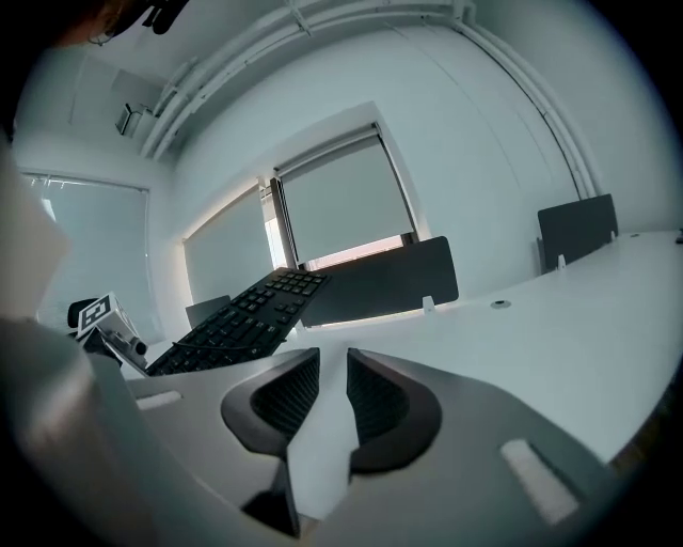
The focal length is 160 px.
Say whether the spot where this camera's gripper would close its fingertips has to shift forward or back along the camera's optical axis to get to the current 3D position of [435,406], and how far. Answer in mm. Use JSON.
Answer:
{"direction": "back", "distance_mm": 62}

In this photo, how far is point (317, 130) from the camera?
72.3 cm

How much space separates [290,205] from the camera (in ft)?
3.138

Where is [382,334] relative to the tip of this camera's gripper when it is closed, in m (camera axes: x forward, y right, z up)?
(0.358, 0.136, -0.141)

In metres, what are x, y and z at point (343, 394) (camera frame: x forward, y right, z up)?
(0.261, 0.006, -0.232)

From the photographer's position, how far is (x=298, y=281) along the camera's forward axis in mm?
269

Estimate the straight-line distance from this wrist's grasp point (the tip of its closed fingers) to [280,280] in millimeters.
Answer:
200

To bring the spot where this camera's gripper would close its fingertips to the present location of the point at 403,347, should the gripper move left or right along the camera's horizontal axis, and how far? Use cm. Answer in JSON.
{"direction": "right", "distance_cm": 16.5}

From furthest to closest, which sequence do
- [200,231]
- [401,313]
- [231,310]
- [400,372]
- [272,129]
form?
[200,231] > [272,129] > [401,313] > [231,310] > [400,372]

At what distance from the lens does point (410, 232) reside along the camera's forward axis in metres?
0.783

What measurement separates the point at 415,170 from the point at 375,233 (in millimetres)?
362

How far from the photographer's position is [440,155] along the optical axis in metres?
0.531

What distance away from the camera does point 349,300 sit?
616 mm

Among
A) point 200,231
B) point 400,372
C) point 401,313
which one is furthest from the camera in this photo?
point 200,231

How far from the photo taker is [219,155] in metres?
0.890

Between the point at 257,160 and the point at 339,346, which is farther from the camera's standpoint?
the point at 257,160

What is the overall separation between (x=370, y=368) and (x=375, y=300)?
523 millimetres

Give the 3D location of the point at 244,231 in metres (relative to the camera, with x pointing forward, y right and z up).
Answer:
(1.012, -0.663, 0.279)

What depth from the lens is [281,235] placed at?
1.005 meters

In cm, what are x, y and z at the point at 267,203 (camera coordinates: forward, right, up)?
(102.6, -51.0, 47.5)

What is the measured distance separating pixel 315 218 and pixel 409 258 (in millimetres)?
603

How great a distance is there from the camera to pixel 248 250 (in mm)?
1009

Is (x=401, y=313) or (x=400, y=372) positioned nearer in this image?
(x=400, y=372)

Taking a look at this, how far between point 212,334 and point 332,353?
33.8 cm

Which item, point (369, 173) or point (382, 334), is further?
point (369, 173)

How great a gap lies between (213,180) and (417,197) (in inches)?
52.33

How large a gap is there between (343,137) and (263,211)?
0.681 m
